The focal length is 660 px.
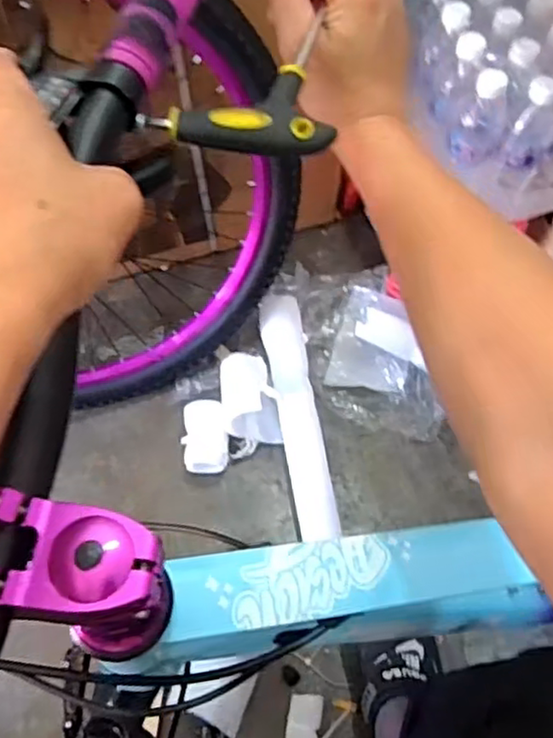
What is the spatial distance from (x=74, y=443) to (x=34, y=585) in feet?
2.65

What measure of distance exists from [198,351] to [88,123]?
720mm

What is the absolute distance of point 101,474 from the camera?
101.0 centimetres

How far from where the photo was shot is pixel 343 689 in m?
0.86

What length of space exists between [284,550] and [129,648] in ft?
0.31

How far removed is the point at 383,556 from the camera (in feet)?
1.24

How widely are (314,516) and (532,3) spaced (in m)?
0.73

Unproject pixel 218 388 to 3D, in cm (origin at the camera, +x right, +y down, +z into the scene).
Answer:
(-9.1, 2.9, 103.0)

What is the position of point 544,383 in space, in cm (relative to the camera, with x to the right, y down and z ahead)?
(11.0, 0.6, 27.0)

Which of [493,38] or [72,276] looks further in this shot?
[493,38]

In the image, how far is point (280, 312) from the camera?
1061mm

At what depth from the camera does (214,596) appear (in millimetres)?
341

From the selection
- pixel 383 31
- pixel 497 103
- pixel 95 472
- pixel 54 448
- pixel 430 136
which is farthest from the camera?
pixel 95 472

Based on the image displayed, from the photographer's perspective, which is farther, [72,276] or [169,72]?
[169,72]

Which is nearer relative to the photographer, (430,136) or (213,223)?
(430,136)

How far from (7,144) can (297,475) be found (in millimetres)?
768

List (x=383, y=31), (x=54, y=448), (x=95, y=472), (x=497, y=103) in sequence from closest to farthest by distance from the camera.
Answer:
(x=54, y=448) < (x=383, y=31) < (x=497, y=103) < (x=95, y=472)

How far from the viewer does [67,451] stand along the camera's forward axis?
1.01 metres

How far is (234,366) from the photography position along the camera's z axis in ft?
3.33

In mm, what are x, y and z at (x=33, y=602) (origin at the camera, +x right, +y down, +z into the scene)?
(-88, 84, 239)

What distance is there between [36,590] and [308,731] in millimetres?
695

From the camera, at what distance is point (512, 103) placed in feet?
2.48

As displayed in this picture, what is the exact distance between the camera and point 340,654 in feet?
2.87
